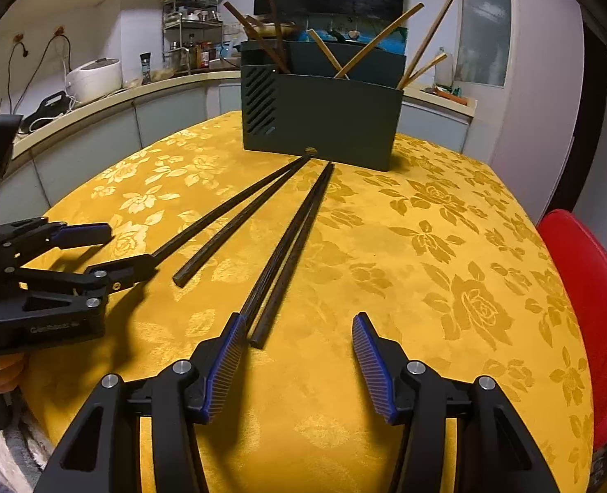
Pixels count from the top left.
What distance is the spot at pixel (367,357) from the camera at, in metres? About 0.091 m from the camera.
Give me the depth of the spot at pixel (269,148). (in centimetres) 33.5 cm from the camera.
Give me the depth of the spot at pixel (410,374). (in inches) Maybe 2.7 in.
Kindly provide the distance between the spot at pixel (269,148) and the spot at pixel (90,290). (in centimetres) They're about 29.6 cm apart.
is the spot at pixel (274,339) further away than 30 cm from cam No
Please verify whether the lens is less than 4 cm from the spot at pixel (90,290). No
